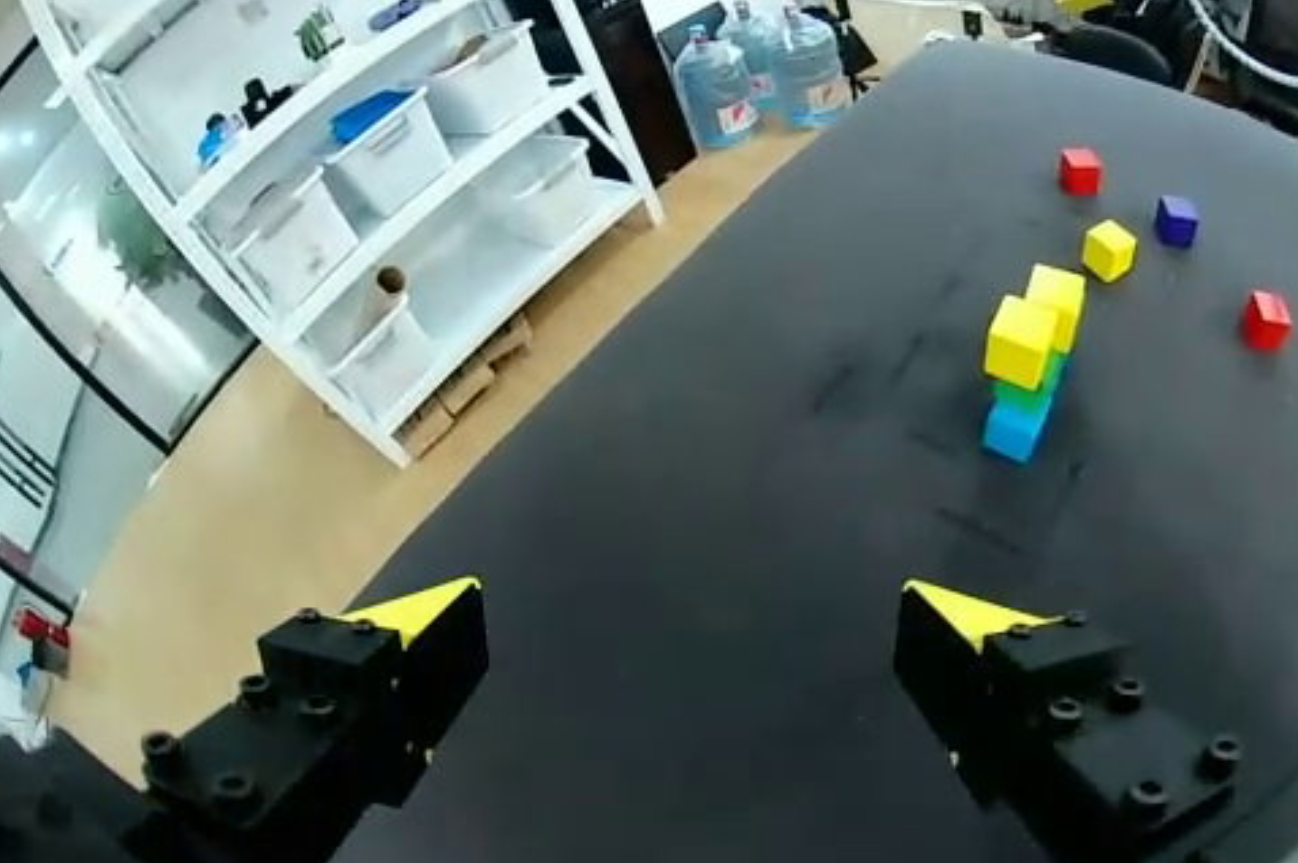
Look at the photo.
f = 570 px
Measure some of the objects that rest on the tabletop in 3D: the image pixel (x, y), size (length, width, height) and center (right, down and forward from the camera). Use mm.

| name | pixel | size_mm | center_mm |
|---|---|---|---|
| blue cube | [1014, 432] | [32, 21, 32] | [200, 6, 272] |

